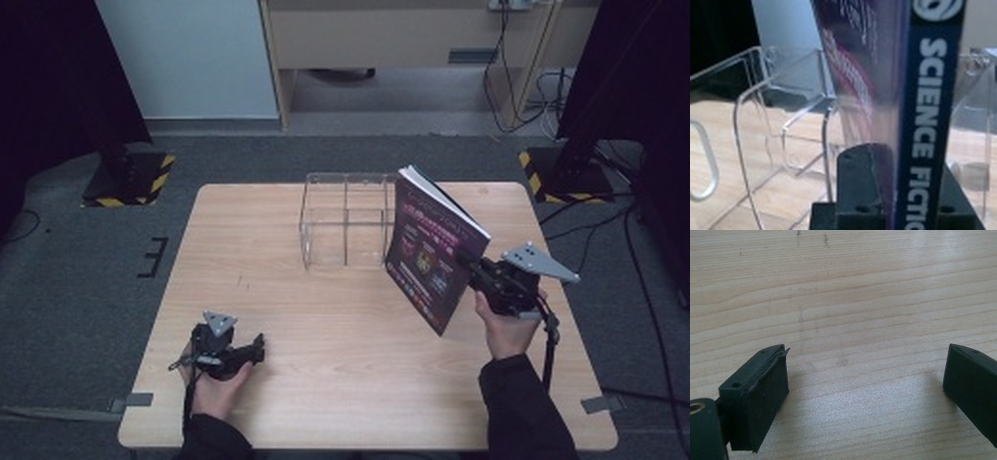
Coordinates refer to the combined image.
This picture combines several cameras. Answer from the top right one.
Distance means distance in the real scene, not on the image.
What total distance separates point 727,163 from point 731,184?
2.4 centimetres

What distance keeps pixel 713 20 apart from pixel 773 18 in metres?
0.308

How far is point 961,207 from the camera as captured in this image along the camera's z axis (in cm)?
7.8

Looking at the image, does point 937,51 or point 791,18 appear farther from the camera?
point 791,18

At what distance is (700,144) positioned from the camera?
40.1cm

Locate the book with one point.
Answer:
(934,144)

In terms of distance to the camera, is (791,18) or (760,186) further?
(791,18)

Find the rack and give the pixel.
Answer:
[731,153]

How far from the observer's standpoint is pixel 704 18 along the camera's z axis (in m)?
1.619

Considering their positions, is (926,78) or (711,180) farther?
(711,180)

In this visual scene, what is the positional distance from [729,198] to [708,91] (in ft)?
0.368

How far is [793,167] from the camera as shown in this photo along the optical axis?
18.83 inches

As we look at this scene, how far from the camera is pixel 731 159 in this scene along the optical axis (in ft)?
1.371

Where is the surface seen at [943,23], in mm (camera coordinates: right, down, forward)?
(11, -10, 48)

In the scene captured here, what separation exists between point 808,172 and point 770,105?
92mm

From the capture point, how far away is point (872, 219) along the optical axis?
3.03 inches

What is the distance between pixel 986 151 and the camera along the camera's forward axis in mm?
326

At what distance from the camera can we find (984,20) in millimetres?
1483

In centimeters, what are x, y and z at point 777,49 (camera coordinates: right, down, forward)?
(-6.4, -6.4, 42.2)
